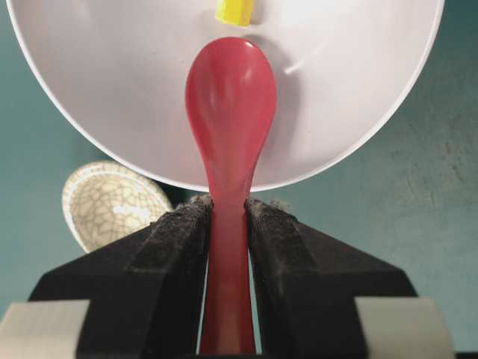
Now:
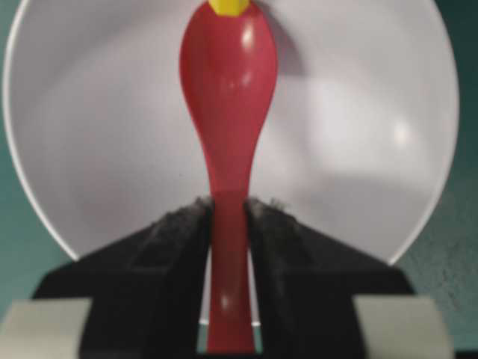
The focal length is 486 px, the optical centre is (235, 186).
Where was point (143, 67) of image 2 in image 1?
out of view
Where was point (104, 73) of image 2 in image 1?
out of view
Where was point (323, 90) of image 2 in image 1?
out of view
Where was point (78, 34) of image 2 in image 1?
out of view
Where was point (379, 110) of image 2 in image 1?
out of view
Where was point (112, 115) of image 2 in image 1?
out of view
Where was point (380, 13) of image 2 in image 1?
out of view
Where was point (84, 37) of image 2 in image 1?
out of view
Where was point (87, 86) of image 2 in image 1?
out of view
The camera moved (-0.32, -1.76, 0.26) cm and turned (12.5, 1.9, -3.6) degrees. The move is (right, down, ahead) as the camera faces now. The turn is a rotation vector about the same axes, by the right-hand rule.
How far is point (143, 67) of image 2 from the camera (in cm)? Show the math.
Same point in image 1: out of view, so can't triangulate
Depth by eye ~ 19.7 cm
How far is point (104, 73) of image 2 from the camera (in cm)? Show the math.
Same point in image 1: out of view, so can't triangulate
Depth by eye ~ 18.9 cm
